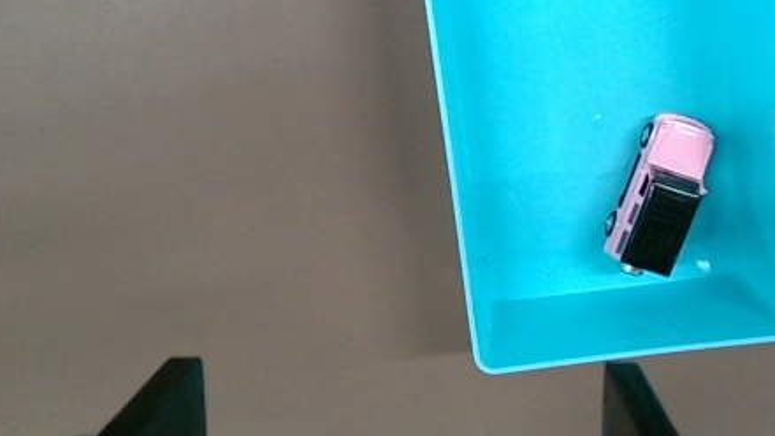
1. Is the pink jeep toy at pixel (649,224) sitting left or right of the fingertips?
right
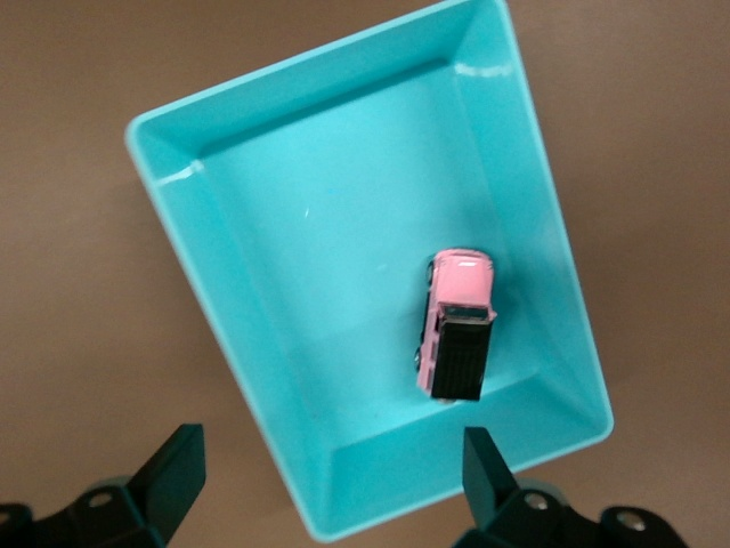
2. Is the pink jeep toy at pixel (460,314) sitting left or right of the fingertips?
right
